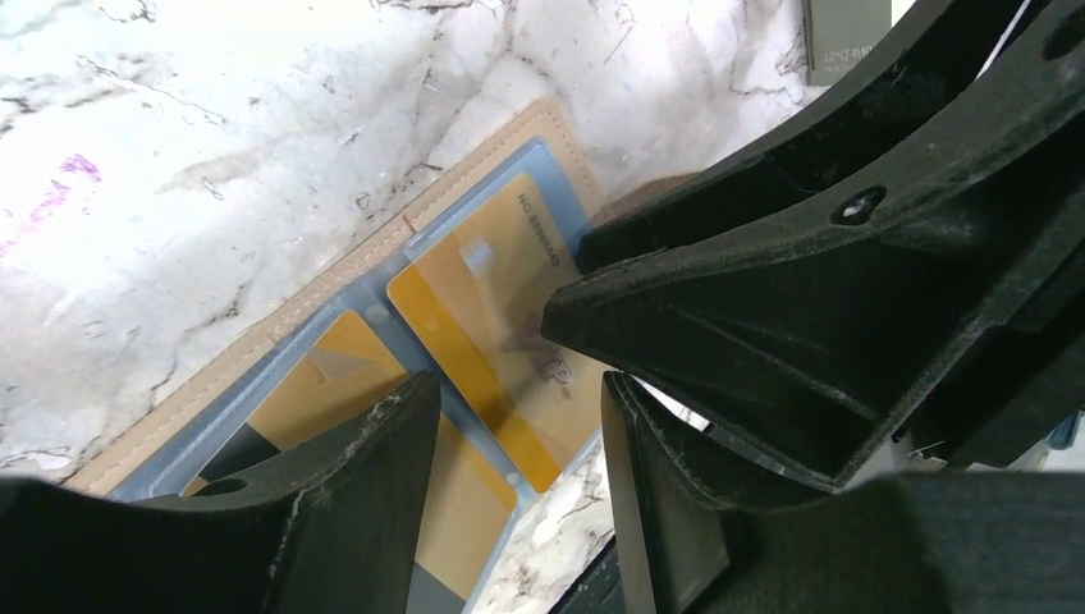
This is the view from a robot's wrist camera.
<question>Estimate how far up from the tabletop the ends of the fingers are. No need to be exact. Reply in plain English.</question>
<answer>The tips are 2 cm up.</answer>
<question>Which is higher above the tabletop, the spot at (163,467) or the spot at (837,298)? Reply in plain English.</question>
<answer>It's the spot at (837,298).</answer>
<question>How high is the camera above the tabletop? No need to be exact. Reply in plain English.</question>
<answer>The camera is at 14 cm.</answer>
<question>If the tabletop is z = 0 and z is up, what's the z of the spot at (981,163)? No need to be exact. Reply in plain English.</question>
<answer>Its height is 11 cm.</answer>
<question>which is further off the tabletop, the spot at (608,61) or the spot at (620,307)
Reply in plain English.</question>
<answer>It's the spot at (620,307).</answer>
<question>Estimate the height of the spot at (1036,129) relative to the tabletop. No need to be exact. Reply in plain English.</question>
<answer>Its height is 12 cm.</answer>
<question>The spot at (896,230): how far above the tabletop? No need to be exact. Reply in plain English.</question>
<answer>It's 10 cm up.</answer>
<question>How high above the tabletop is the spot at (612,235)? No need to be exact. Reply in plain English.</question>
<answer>It's 2 cm up.</answer>
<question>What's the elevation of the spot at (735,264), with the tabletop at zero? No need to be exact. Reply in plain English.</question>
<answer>It's 7 cm up.</answer>
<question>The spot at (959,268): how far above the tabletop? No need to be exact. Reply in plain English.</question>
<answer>Its height is 11 cm.</answer>
